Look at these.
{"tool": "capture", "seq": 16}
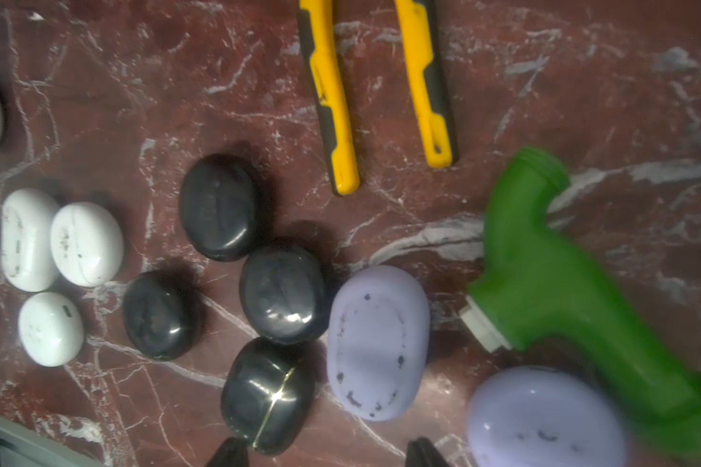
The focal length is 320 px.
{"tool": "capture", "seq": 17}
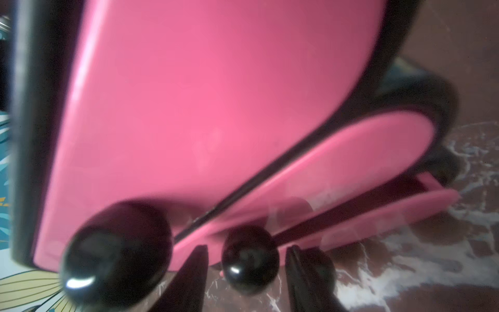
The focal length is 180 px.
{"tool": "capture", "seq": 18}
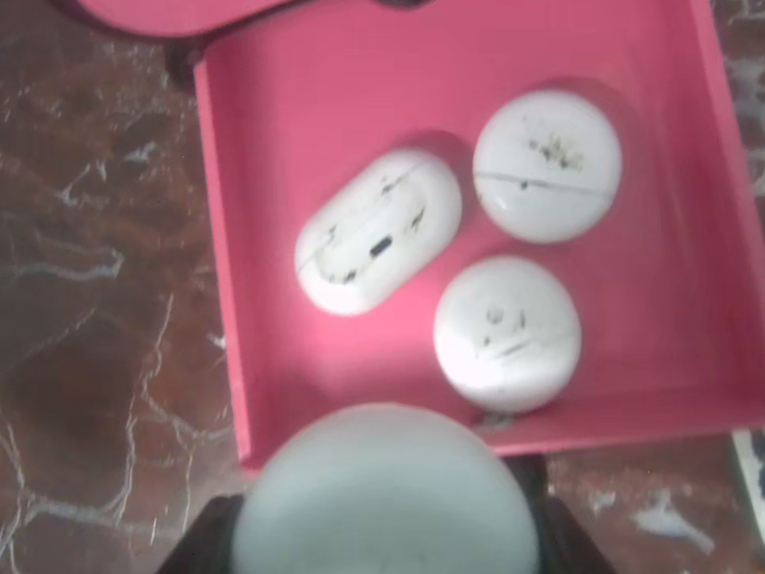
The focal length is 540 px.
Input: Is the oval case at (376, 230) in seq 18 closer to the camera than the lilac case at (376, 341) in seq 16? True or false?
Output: False.
